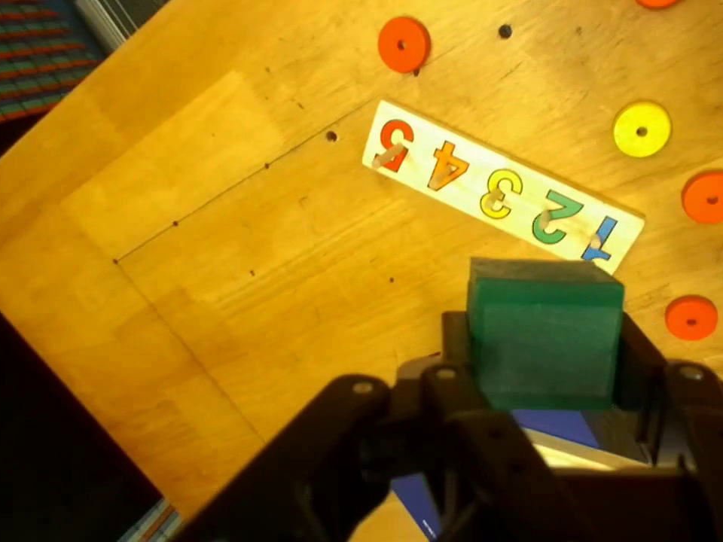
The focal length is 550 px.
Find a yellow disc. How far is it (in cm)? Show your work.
Position in the image: (643, 125)
Endpoints: (614, 129), (670, 129)
Size in the image = 670 - 614 = 56 px
Physical size: about 3.6 cm
Distance from the camera = focal length * physical size / size in the image = 550 * 3.6 / 56 = 35.4 cm
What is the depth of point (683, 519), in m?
0.085
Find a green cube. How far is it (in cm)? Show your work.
Position in the image: (543, 303)
Endpoints: (470, 333), (619, 337)
Size in the image = sqrt((619 - 470)^2 + (337 - 333)^2) = 149 px
Physical size: about 4.0 cm
Distance from the camera = focal length * physical size / size in the image = 550 * 4.0 / 149 = 14.8 cm
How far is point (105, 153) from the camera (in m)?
0.515
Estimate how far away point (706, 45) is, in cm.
35.1
